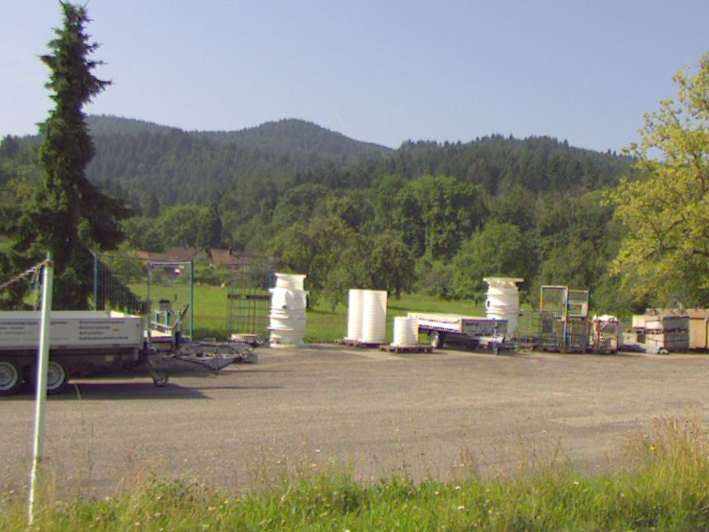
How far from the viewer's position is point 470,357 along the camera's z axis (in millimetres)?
21207

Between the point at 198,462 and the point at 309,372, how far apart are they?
7.95 m

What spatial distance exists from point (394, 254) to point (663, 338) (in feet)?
95.2

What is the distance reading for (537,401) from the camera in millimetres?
13662

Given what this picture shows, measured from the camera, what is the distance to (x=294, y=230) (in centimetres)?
7526

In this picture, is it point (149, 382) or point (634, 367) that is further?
point (634, 367)

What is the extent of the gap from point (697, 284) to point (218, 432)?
90.8ft

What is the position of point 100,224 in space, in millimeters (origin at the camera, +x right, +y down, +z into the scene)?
(-6960, -1084, 25492)

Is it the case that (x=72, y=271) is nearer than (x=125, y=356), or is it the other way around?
(x=125, y=356)

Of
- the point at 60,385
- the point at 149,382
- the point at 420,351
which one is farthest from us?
the point at 420,351

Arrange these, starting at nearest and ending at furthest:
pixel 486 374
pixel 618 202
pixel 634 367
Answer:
pixel 486 374 < pixel 634 367 < pixel 618 202

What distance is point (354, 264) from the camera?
2366 inches

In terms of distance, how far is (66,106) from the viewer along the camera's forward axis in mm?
24896

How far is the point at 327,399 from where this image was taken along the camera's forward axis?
12.6 metres

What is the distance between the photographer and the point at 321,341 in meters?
24.2

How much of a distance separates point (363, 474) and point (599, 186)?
90.8 feet

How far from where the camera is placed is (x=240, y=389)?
1337 centimetres

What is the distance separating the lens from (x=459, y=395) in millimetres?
13932

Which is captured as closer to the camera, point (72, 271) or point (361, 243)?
point (72, 271)

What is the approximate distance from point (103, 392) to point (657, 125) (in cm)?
2757

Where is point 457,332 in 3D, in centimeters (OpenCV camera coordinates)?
(301, 188, 2683)

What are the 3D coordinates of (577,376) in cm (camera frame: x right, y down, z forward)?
(434, 207, 1785)

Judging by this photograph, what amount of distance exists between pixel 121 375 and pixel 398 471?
8252 mm
